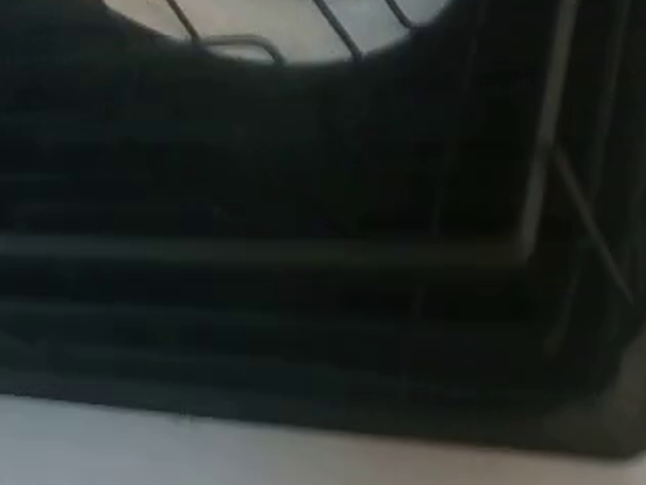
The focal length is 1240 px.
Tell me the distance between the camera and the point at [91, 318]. 47.0 centimetres
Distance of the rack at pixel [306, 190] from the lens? 46.2 centimetres
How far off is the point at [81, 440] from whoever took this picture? 48.8 centimetres
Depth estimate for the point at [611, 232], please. 38.4 centimetres
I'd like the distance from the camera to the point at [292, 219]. 45.8 centimetres
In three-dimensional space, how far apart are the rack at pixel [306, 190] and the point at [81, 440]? 13.4 centimetres
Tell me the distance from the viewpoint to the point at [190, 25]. 49.0 centimetres
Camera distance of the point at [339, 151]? 46.4 centimetres
